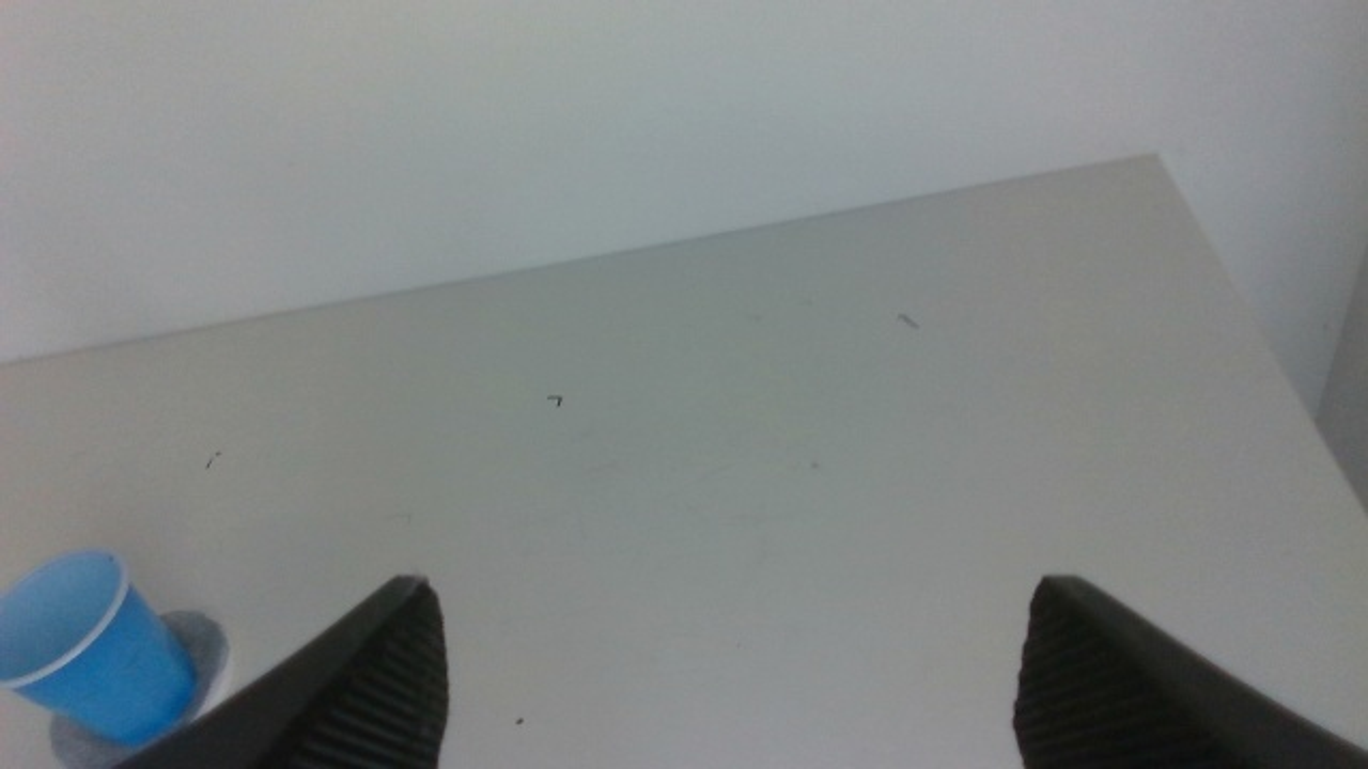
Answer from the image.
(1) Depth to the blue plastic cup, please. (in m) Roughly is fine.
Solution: 0.43 m
